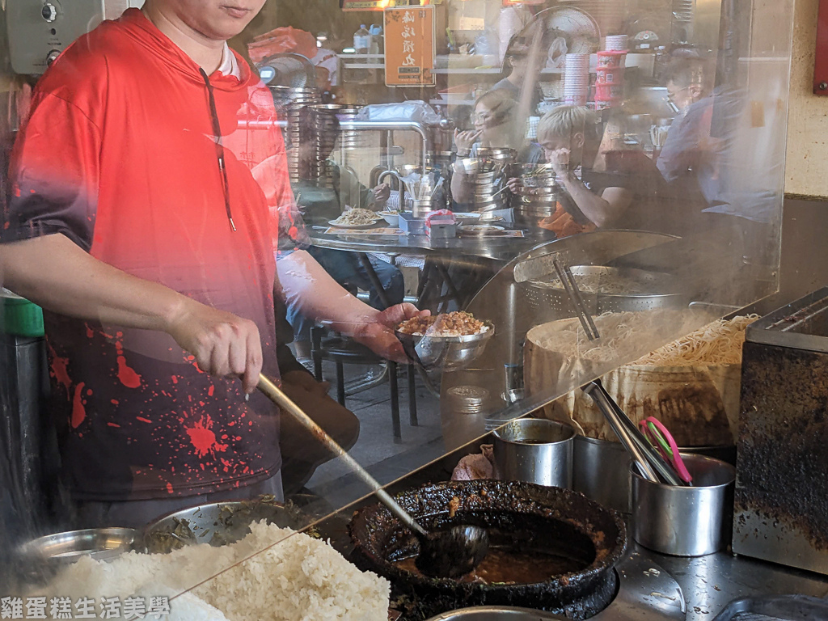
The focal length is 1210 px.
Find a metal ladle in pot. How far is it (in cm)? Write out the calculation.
Location: (433, 544)
Opposite edges: (259, 382), (472, 569)
Size in the image = √((472 - 259)² + (569 - 382)²) = 283 px
True size ≈ 34.7 cm
Distance from the camera = focal length · true size / size in the image = 1210 · 34.7 / 283 = 148.4 cm
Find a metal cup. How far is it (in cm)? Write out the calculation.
Location: (686, 509)
Opposite edges: (632, 535), (732, 487)
Size in the image = √((732 - 632)² + (535 - 487)²) = 111 px
True size ≈ 15.3 cm
Distance from the camera = focal length · true size / size in the image = 1210 · 15.3 / 111 = 166.8 cm
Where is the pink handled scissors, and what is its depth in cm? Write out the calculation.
Location: (665, 445)
Opposite edges: (645, 418), (690, 482)
Size in the image = √((690 - 645)² + (482 - 418)²) = 78 px
True size ≈ 11.1 cm
Distance from the camera = focal length · true size / size in the image = 1210 · 11.1 / 78 = 172.2 cm
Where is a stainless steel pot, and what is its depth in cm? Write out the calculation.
Location: (610, 302)
Opposite edges: (527, 293), (688, 293)
Size in the image = 688 - 527 = 161 px
True size ≈ 22.7 cm
Distance from the camera = focal length · true size / size in the image = 1210 · 22.7 / 161 = 170.6 cm
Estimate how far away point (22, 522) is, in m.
1.07
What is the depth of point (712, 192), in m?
1.94
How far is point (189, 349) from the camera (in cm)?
111.4
